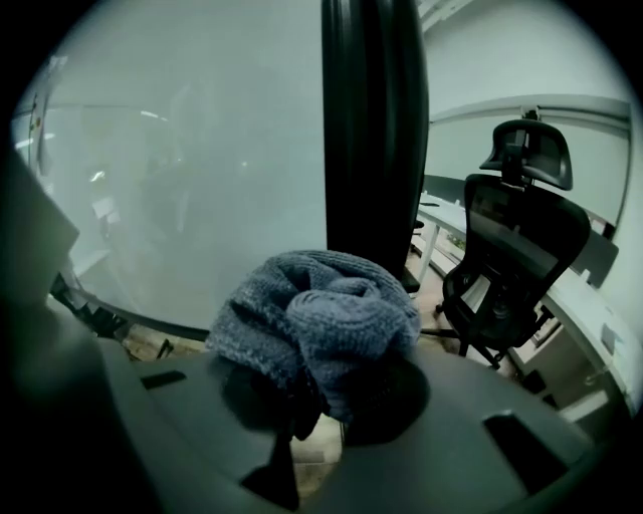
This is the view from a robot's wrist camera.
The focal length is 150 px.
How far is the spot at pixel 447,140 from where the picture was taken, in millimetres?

About 1240 millimetres.

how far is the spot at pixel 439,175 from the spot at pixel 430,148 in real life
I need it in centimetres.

Around 44 centimetres, point to point.

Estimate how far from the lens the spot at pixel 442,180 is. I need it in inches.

52 inches or so.

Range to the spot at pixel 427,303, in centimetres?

The depth is 106 centimetres.

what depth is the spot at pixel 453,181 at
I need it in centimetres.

118 centimetres.

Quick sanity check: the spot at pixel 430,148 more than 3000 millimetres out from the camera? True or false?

False.

